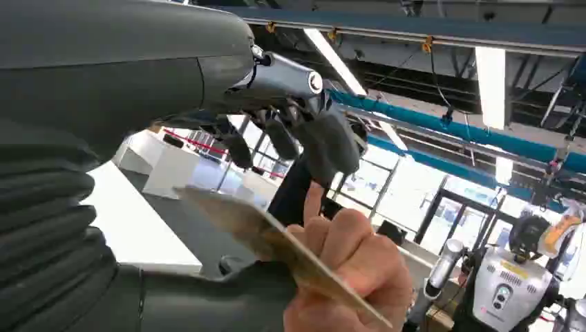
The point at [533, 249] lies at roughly 140 cm from the camera.
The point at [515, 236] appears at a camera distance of 148 cm.
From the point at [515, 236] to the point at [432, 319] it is 83 cm.
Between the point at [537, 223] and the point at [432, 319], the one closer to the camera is the point at [537, 223].
